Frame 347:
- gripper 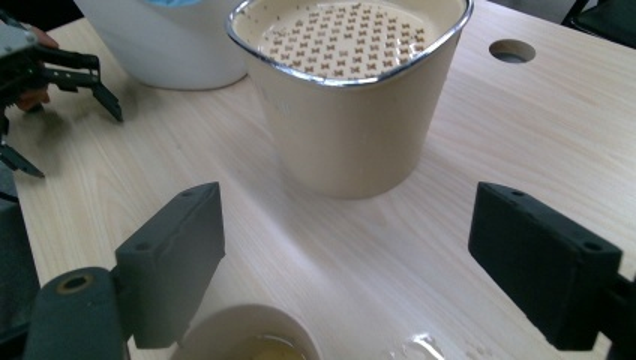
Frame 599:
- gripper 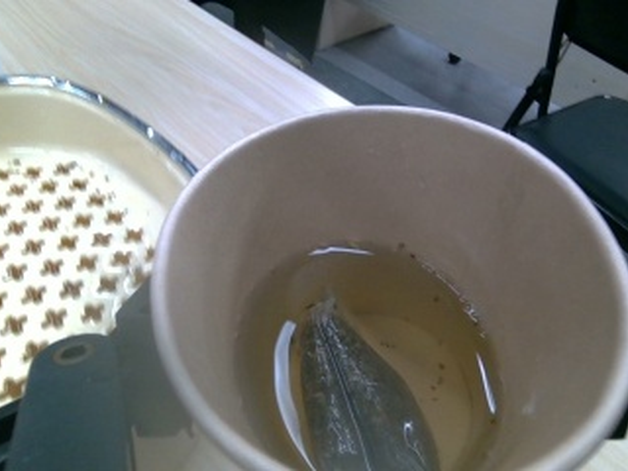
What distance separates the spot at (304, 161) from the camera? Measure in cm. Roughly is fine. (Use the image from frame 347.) Approximately 26 cm.
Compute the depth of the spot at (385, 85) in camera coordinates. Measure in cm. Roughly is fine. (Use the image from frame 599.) Maybe 177 cm.
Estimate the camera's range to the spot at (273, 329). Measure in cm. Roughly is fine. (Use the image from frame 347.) The spot at (273, 329) sits about 17 cm away.
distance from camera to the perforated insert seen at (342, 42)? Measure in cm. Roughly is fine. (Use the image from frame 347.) I'd estimate 24 cm.
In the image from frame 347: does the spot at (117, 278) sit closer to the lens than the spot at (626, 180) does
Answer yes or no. yes
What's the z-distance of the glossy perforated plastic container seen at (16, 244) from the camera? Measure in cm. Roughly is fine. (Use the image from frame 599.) The camera is 15 cm from the glossy perforated plastic container seen at (16, 244).
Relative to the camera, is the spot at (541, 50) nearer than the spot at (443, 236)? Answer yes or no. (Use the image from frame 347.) no
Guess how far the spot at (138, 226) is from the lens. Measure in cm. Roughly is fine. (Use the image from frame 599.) Roughly 16 cm.
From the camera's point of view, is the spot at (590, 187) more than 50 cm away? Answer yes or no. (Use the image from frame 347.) no
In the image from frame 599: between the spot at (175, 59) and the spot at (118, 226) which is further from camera The more distant is the spot at (175, 59).
